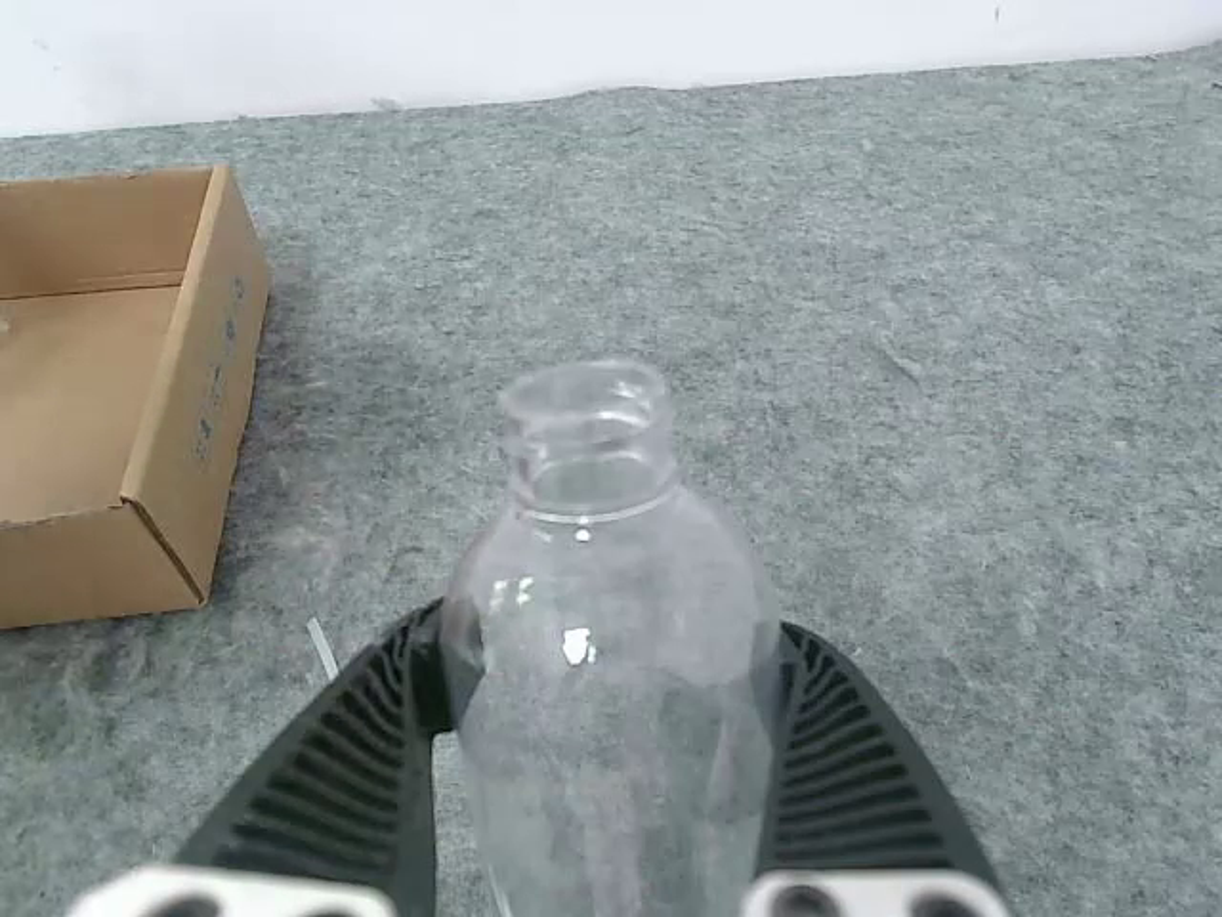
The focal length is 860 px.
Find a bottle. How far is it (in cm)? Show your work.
Location: (613, 629)
Opposite edges: (442, 639), (778, 639)
Span in the image = 778 - 442 = 336 px
Physical span ≈ 4.5 cm
Distance = focal length × physical span / span in the image = 860 × 4.5 / 336 = 11.5 cm
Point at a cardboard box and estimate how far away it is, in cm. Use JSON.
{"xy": [134, 276], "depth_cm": 34.8}
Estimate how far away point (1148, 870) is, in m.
0.21
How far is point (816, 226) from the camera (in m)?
0.40
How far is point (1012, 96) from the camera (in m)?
0.48
